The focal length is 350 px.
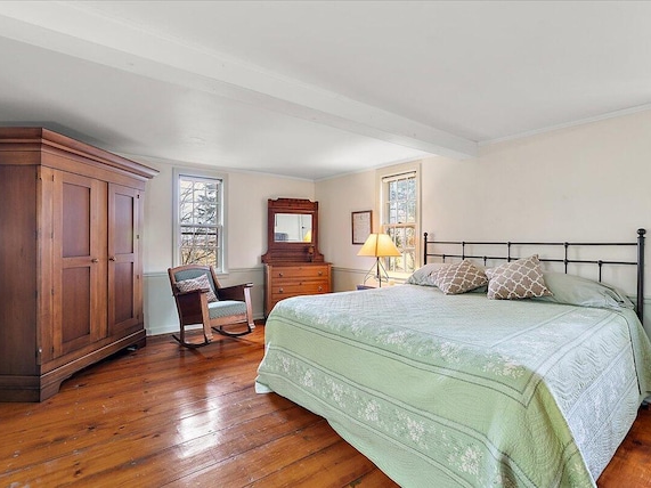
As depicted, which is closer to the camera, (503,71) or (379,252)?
(503,71)

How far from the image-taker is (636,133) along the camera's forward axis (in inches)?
103

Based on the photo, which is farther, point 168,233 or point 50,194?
point 168,233

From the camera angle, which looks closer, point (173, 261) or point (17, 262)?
point (17, 262)

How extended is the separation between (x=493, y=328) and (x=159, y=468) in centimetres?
195

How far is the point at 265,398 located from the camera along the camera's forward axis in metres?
2.70

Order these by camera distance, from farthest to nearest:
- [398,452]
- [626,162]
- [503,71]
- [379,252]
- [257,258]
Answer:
1. [257,258]
2. [379,252]
3. [626,162]
4. [503,71]
5. [398,452]

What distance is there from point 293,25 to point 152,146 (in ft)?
9.31

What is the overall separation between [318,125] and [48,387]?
3029 millimetres

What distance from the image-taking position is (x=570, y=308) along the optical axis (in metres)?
2.43

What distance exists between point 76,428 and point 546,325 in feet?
9.77

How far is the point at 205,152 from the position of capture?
4.14 m

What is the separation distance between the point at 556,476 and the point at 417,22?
1.99 m

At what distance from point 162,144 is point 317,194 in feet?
8.66

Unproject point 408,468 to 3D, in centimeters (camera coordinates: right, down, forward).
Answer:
(40, 107, 166)

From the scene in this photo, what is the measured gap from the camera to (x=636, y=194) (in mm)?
2608

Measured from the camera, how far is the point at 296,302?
2.75m

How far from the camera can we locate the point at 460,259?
12.4 ft

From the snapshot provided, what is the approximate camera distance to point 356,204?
508 cm

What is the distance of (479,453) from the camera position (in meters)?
1.37

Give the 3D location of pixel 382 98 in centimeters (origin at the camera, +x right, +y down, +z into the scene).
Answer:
(42, -106, 254)

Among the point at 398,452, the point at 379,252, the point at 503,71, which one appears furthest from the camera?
the point at 379,252

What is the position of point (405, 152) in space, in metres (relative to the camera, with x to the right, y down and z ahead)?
(0.93, -1.07, 4.04)
